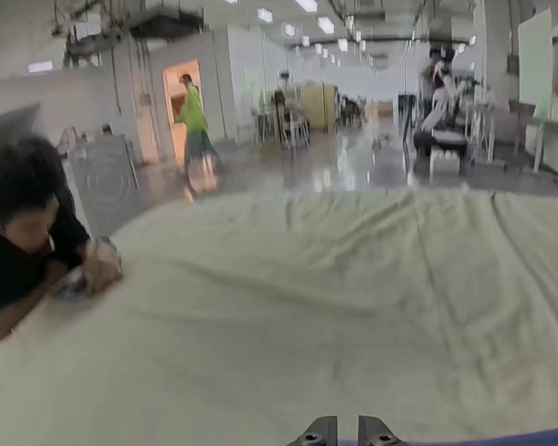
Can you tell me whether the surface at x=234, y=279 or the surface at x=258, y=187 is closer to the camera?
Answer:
the surface at x=234, y=279
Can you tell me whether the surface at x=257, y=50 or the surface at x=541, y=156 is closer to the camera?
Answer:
the surface at x=541, y=156
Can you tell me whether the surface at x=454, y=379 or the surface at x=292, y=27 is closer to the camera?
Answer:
the surface at x=454, y=379
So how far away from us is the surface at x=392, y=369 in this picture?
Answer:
about 0.27 m
